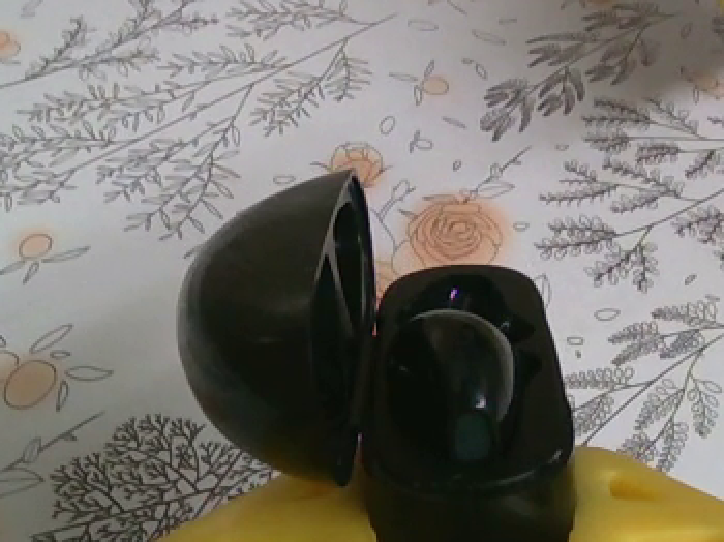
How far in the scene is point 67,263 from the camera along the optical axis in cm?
22.6

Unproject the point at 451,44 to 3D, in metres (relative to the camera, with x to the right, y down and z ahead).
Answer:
(0.033, -0.082, 0.285)

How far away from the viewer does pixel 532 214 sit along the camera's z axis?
0.238 metres

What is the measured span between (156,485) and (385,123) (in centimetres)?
12.9

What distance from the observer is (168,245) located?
9.07 inches

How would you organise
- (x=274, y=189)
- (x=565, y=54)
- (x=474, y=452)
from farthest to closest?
1. (x=565, y=54)
2. (x=274, y=189)
3. (x=474, y=452)

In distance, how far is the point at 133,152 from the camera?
0.251 m

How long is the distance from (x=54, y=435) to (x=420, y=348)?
0.147 m

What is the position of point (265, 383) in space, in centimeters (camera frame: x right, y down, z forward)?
(-0.8, 0.9, 6.9)

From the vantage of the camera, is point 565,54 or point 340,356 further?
point 565,54

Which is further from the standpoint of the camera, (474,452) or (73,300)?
(73,300)

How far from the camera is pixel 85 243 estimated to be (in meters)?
0.231

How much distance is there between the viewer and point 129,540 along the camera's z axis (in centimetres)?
18.3

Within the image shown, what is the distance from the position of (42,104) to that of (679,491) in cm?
24.0

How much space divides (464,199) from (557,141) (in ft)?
0.137

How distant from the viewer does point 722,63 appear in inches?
11.08

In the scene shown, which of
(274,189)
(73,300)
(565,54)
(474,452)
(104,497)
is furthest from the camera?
(565,54)

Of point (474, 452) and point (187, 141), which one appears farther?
point (187, 141)

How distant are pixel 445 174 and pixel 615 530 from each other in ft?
0.606

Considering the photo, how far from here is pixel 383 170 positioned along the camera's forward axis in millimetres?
248

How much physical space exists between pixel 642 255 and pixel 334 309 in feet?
0.566

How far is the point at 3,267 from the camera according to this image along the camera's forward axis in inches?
8.87

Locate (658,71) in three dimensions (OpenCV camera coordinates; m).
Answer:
(0.108, -0.073, 0.279)
